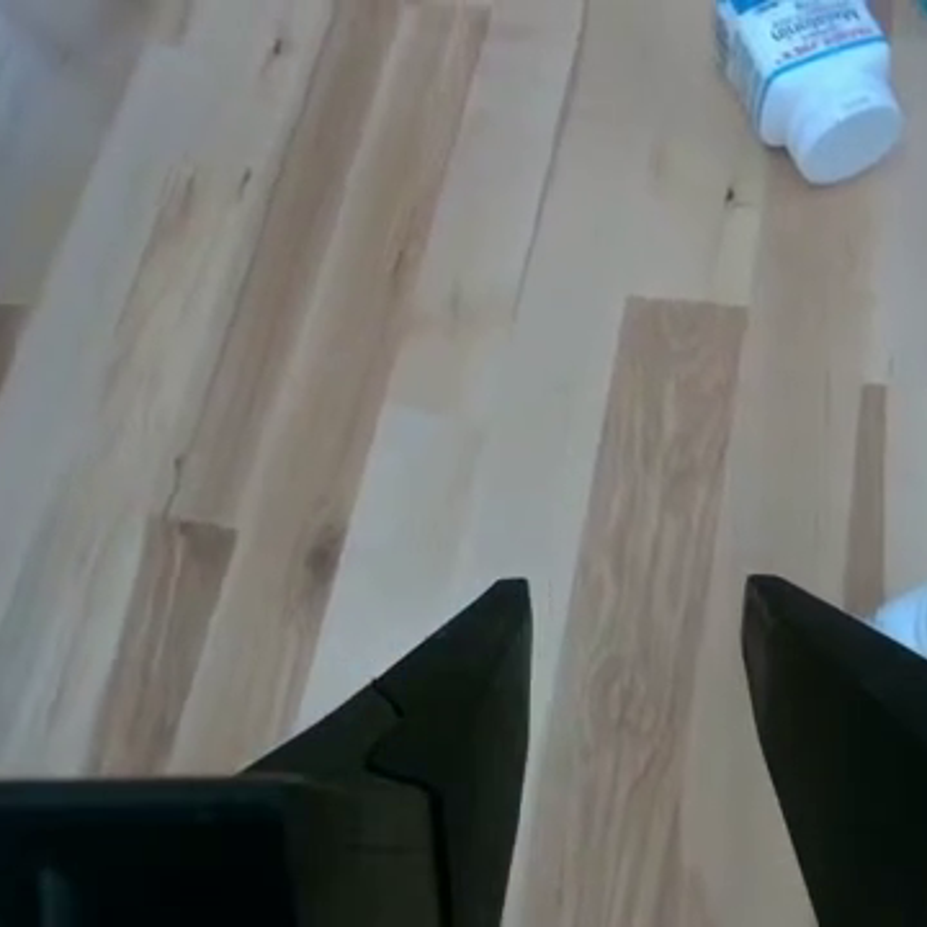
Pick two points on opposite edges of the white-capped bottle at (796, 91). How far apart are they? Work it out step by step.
Physical size ≈ 5.8 cm
Endpoints: (737, 91), (892, 91)
Apparent size = 892 - 737 = 155 px
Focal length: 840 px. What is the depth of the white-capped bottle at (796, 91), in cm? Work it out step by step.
Distance from the camera = focal length · physical size / apparent size = 840 · 5.8 / 155 = 31.4 cm
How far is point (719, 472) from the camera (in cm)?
29.8
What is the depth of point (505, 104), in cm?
36.6
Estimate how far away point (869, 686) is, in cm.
7.3
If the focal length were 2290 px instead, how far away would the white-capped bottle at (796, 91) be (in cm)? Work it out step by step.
Distance from the camera = focal length · physical size / apparent size = 2290 · 5.8 / 155 = 85.7 cm
